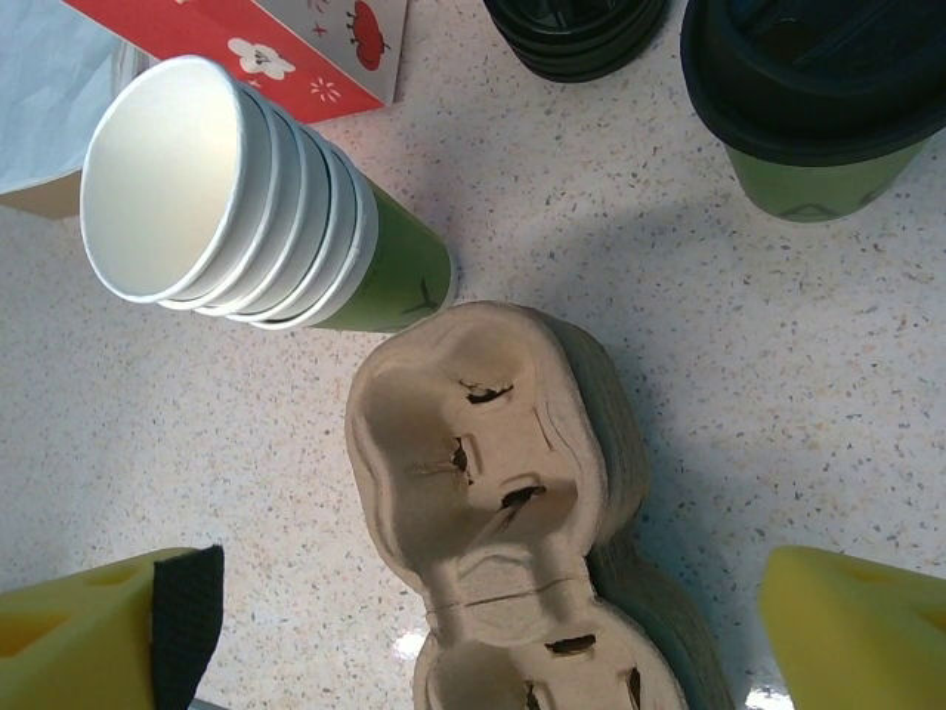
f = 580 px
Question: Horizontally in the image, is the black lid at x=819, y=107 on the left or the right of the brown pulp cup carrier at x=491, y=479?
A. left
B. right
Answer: B.

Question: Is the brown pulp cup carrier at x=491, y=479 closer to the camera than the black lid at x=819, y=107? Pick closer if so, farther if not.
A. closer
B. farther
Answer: B.

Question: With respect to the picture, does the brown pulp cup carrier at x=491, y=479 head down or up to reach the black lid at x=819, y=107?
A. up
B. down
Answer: A.

